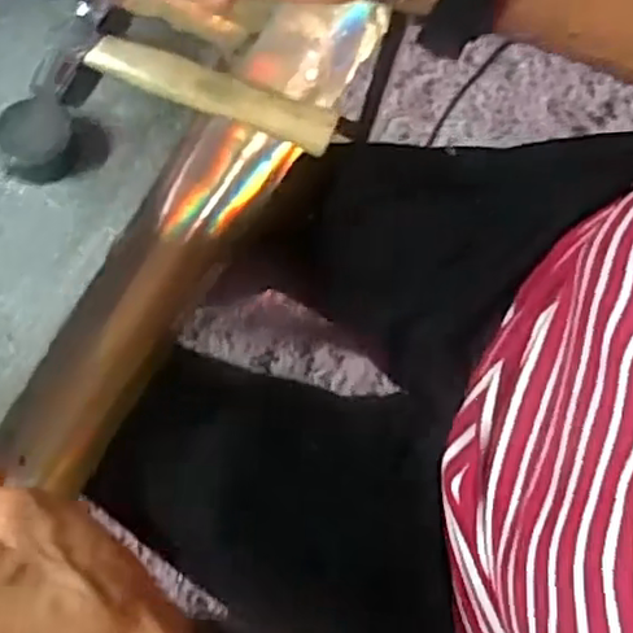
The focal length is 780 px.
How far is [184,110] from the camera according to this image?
1.277ft

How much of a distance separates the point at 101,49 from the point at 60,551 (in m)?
0.260

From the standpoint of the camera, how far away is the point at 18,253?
0.359 metres

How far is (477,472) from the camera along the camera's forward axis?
0.344 m

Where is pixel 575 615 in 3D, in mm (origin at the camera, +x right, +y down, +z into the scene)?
(84, 100, 276)

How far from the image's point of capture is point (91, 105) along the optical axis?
1.270 ft

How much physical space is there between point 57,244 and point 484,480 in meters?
0.221

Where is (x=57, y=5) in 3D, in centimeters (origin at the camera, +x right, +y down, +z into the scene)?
(-14.3, -17.0, 40.9)

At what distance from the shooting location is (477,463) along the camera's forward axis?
0.346 meters

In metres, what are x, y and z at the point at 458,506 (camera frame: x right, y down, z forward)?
(0.058, 0.081, 0.346)

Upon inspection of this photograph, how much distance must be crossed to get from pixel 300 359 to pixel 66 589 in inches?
30.03

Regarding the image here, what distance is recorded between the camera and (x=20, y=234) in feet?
1.190

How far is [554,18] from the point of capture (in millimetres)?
343

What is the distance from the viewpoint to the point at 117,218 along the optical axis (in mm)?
372

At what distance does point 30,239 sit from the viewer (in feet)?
1.188
